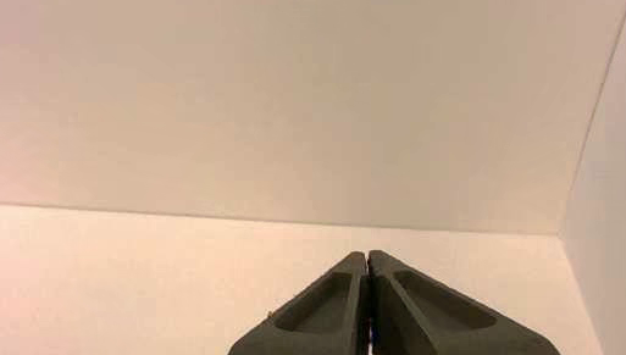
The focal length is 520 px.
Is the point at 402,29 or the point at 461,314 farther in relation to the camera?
the point at 402,29

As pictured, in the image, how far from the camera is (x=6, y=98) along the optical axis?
26.41 inches

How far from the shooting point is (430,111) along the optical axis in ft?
2.039

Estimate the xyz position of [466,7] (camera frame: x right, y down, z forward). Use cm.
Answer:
(16.6, -18.3, 55.0)

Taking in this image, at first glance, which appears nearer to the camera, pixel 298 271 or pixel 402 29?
pixel 402 29

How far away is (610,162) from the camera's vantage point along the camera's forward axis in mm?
565

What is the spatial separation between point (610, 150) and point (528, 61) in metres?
0.136

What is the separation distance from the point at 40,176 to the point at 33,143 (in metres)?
0.054

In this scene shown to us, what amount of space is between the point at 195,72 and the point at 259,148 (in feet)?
0.403

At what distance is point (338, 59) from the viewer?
23.47 inches

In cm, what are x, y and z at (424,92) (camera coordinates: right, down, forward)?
(13.2, -10.1, 60.9)

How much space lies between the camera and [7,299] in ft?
2.095

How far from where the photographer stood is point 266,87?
2.049ft

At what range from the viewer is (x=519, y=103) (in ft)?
1.980

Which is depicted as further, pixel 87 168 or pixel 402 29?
pixel 87 168

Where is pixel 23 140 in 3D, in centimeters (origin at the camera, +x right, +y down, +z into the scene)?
(-38.3, -4.9, 70.6)

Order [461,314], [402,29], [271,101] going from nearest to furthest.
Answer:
[461,314] < [402,29] < [271,101]

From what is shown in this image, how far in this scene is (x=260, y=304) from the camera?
62.3 centimetres

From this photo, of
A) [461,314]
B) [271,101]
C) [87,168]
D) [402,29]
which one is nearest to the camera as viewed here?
[461,314]

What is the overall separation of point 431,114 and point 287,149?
0.187 meters

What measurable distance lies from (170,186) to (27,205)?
22.7cm

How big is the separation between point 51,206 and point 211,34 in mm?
375

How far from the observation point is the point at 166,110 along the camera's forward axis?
0.656 meters
